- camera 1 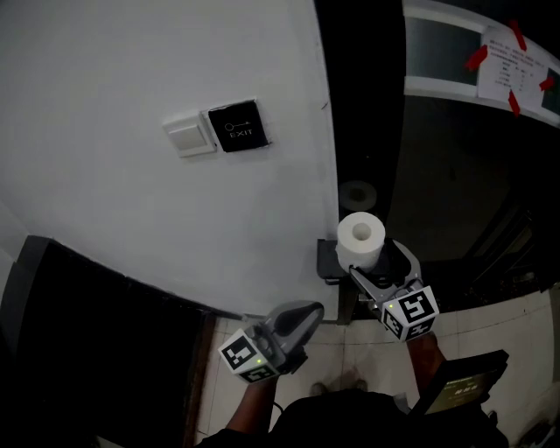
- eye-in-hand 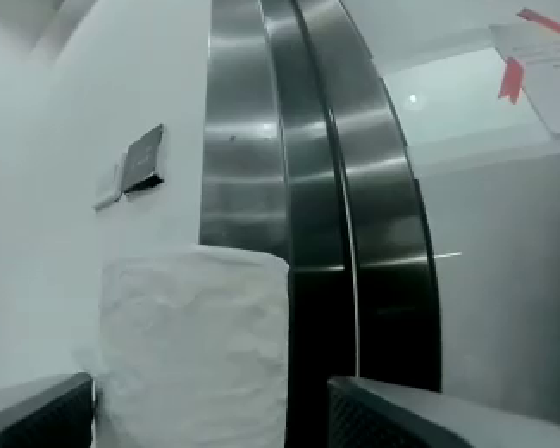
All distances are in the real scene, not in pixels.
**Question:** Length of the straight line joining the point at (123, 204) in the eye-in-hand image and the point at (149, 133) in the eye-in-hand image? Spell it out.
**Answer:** One hundred twenty millimetres.

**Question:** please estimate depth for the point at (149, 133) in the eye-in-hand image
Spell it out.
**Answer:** Three hundred sixty-one millimetres.

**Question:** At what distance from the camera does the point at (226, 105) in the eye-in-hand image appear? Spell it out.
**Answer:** Two hundred twenty-nine millimetres.

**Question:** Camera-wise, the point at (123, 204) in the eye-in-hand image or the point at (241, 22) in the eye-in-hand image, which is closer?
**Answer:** The point at (241, 22) in the eye-in-hand image.

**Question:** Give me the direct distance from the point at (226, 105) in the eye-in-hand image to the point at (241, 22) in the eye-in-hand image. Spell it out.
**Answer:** One hundred twenty-six millimetres.

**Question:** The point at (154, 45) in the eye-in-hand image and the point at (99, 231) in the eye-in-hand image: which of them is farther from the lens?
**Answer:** The point at (154, 45) in the eye-in-hand image.

